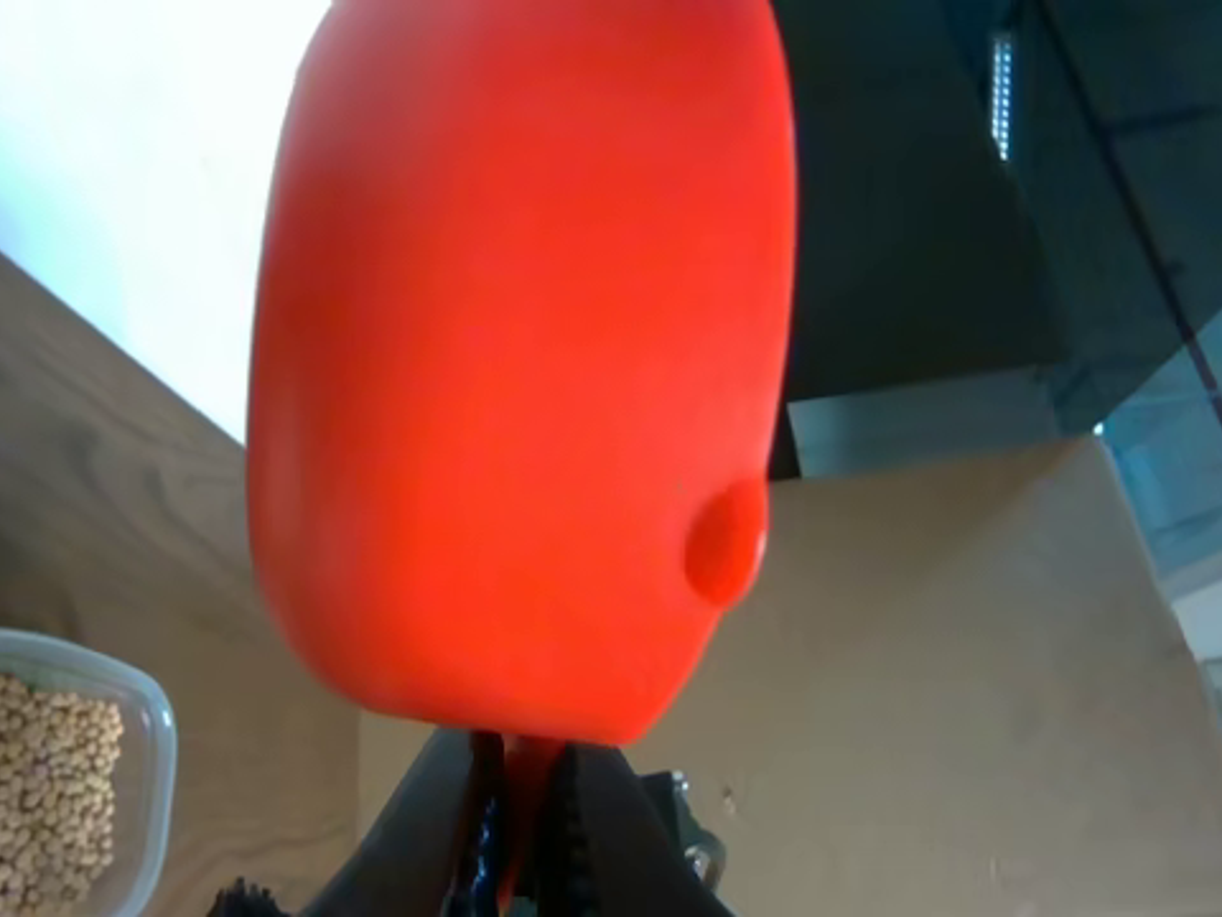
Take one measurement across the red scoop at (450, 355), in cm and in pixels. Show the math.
True size: about 5.1 cm
Opposite edges: (256, 342), (779, 379)
Size in pixels = sqrt((779 - 256)^2 + (379 - 342)^2) = 524 px
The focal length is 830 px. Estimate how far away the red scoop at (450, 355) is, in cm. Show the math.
Distance from the camera = focal length * true size / size in pixels = 830 * 5.1 / 524 = 8.1 cm
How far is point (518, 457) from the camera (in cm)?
7.5
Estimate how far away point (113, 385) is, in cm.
53.0
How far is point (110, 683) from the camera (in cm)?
39.3
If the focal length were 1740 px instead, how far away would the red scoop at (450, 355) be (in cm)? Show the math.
Distance from the camera = focal length * true size / size in pixels = 1740 * 5.1 / 524 = 16.9 cm
